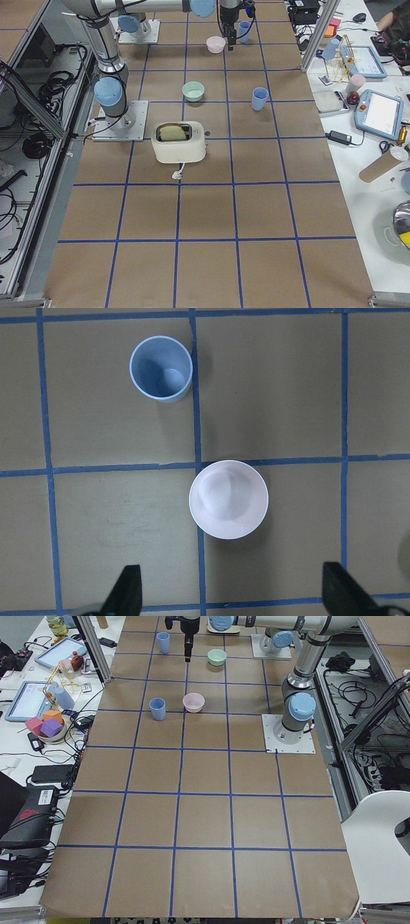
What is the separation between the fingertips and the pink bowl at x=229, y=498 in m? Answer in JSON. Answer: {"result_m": 0.326}
